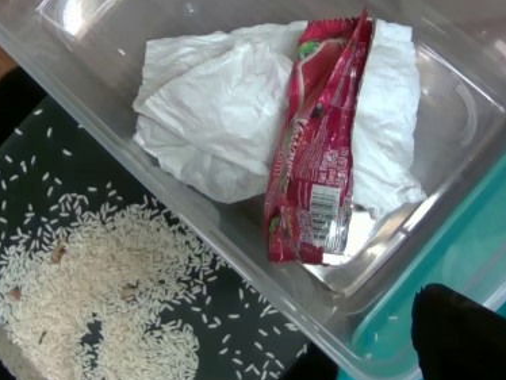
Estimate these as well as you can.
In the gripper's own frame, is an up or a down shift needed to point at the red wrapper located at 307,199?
down
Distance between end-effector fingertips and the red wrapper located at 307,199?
about 6.1 inches
